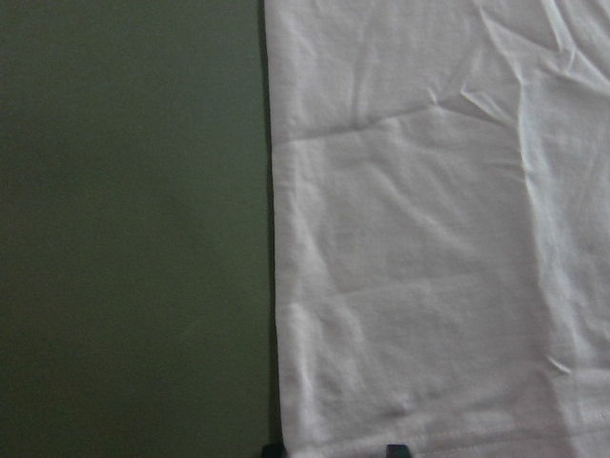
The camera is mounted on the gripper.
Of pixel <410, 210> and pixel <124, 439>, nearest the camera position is pixel <124, 439>.
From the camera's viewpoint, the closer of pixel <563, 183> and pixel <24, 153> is pixel <24, 153>.
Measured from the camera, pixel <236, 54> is 169 mm away.
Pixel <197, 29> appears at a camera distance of 167 mm.
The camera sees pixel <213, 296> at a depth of 157 mm.
